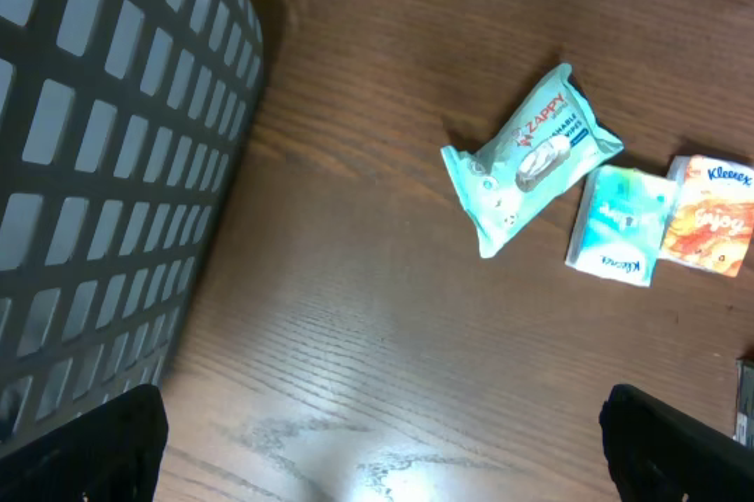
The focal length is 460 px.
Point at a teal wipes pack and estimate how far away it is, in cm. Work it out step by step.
Pixel: (551, 145)
Opposite edges: (462, 205), (592, 112)
Size in pixels = √((592 − 462)² + (205 − 112)²) = 160 px
Physical size ≈ 10.3 cm
Depth = focal length × physical size ÷ size in pixels = 460 × 10.3 ÷ 160 = 29.6 cm
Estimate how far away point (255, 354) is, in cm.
35.6
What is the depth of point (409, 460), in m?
0.35
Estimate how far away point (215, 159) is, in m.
0.28
